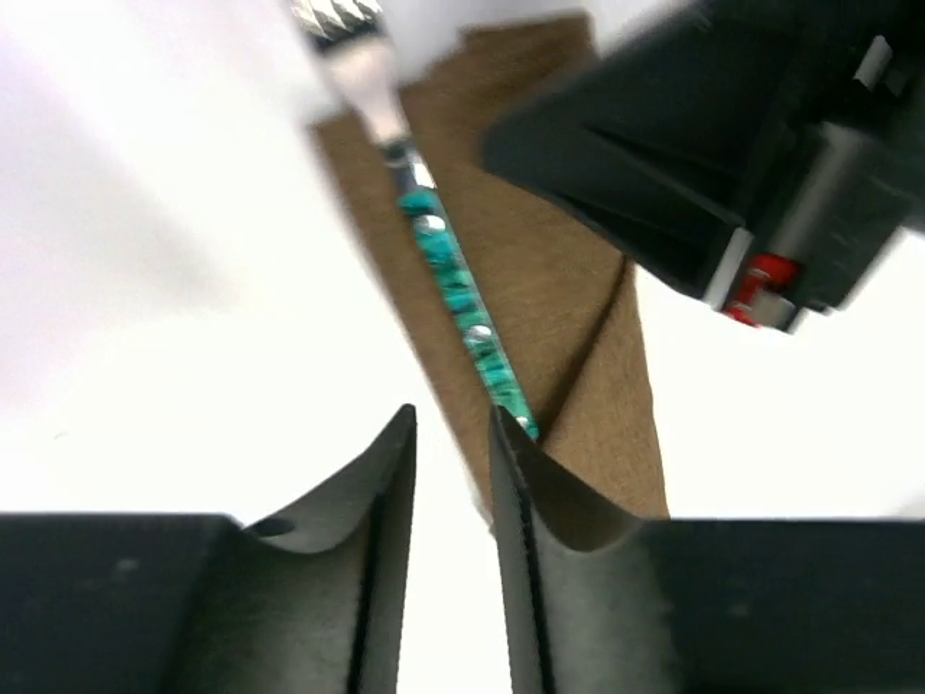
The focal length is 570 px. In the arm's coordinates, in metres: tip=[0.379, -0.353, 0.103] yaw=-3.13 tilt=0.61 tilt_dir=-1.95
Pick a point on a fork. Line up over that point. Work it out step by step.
Fork: pixel (344, 32)
Where the gripper would land: (398, 330)
Gap right in the picture ~ -0.015 m
Gap up in the picture ~ 0.106 m
Picture right, in the arm's axes = (cos(yaw), sin(yaw)) = (cos(-3.13), sin(-3.13)) = (-1.000, -0.012)
Picture up, in the arm's axes = (-sin(yaw), cos(yaw)) = (0.012, -1.000)
Move = gap right * picture right + gap up * picture up = -0.015 * (-1.000, -0.012) + 0.106 * (0.012, -1.000) = (0.016, -0.106) m
New position = tip + move = (0.379, -0.353) + (0.016, -0.106) = (0.395, -0.459) m
Distance to move = sqrt(0.016**2 + (-0.106)**2) = 0.107 m
Already lined up (within 0.02 m)? 0.107 >= 0.02, so no
